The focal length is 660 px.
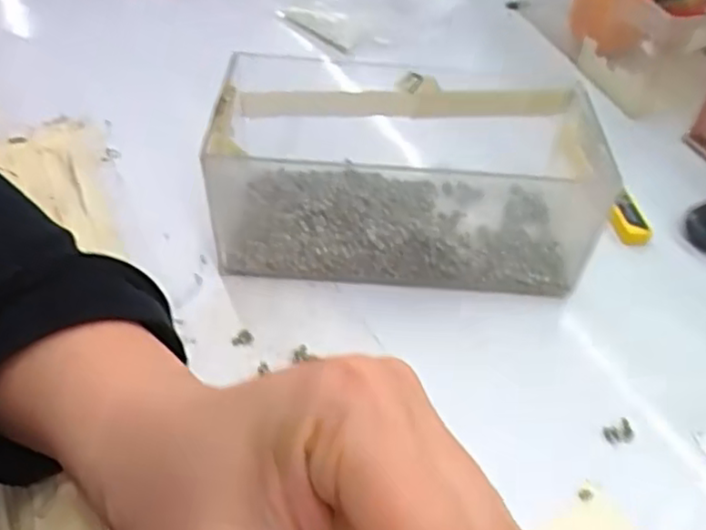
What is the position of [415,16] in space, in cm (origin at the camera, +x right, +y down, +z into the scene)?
(5.1, -20.2, 53.8)

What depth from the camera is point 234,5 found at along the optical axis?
0.626 m

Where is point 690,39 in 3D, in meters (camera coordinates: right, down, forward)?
(0.212, -0.142, 0.412)

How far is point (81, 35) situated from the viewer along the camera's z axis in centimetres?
65.5

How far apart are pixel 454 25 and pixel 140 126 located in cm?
35.3

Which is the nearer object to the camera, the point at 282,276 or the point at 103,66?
the point at 282,276

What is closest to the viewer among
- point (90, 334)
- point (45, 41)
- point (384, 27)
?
point (90, 334)

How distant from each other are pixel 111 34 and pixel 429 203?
0.451 m

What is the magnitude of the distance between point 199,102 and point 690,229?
1.727 ft

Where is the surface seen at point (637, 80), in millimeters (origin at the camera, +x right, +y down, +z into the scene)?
(188, -122, 435)

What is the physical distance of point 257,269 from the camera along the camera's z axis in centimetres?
32.5

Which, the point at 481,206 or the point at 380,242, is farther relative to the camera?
the point at 481,206

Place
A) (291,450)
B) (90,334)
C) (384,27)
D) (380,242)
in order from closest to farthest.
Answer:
(291,450) < (90,334) < (380,242) < (384,27)

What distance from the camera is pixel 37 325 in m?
0.205

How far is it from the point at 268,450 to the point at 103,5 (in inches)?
23.10

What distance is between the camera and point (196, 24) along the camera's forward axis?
627 millimetres

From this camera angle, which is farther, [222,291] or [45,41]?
[45,41]

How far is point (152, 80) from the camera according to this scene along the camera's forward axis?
2.218 ft

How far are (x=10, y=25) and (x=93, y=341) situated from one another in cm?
59.9

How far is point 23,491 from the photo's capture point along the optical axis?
23.6 centimetres

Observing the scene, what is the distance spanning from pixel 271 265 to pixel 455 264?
8.9 centimetres

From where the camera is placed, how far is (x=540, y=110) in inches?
13.82

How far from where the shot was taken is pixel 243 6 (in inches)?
25.15
